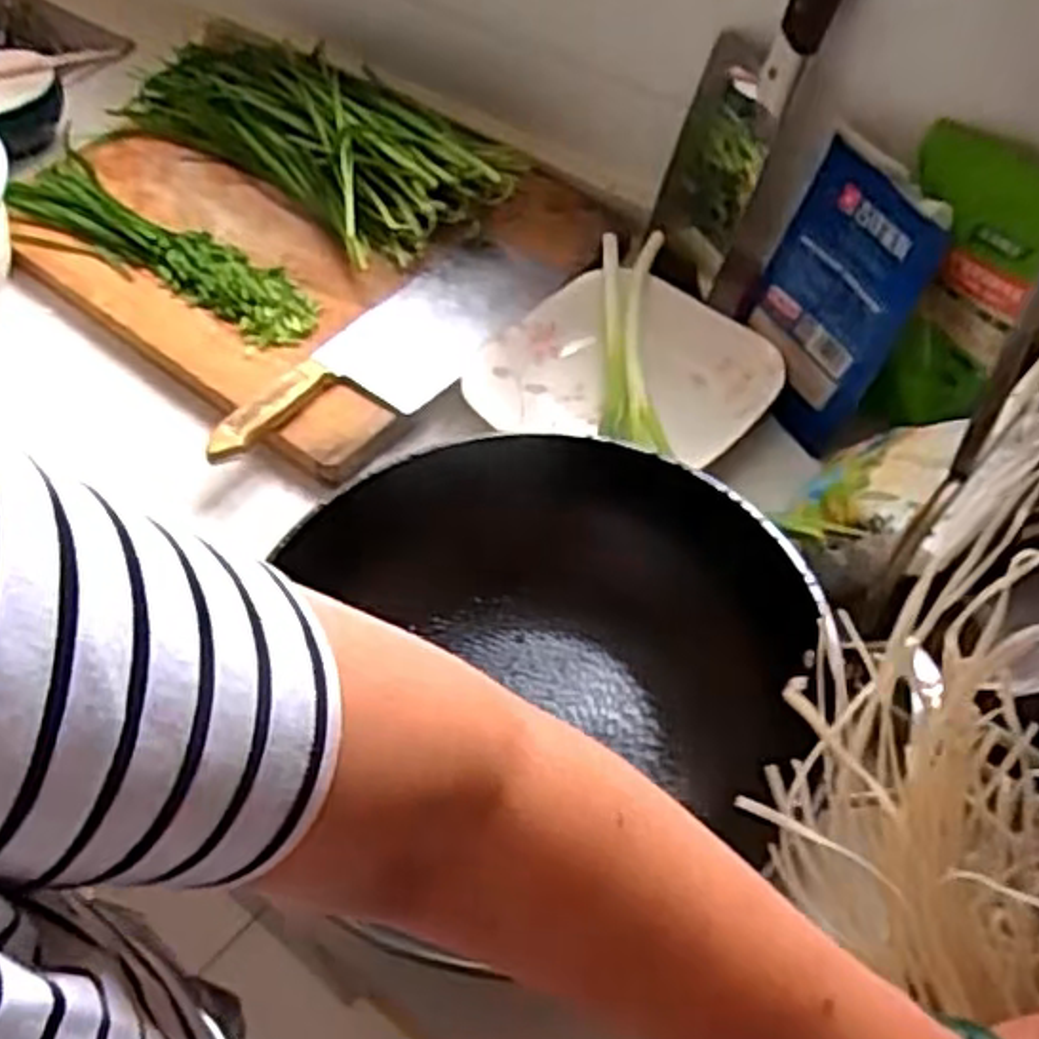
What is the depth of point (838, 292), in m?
0.758
